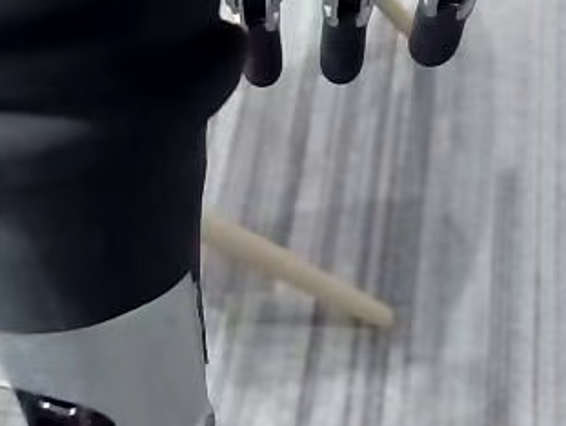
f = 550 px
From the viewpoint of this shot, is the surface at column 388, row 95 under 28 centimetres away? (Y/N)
N
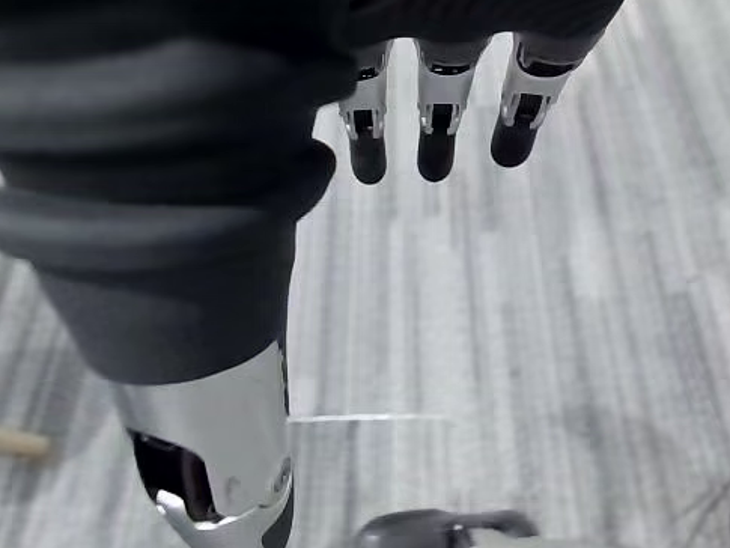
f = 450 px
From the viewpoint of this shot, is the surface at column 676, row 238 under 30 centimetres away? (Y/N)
N
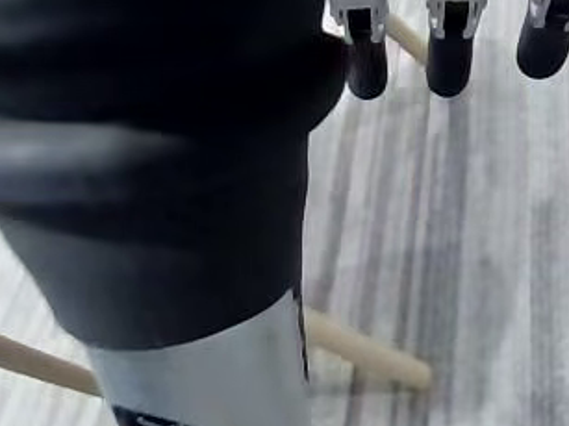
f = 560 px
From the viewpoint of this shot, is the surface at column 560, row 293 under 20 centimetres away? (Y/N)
N
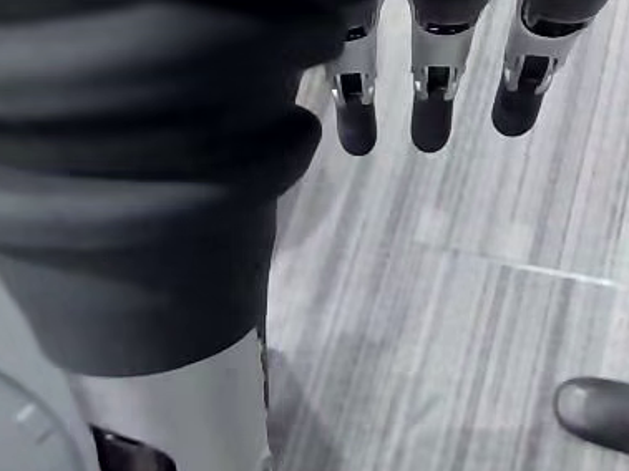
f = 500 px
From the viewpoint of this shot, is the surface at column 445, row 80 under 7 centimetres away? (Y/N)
N
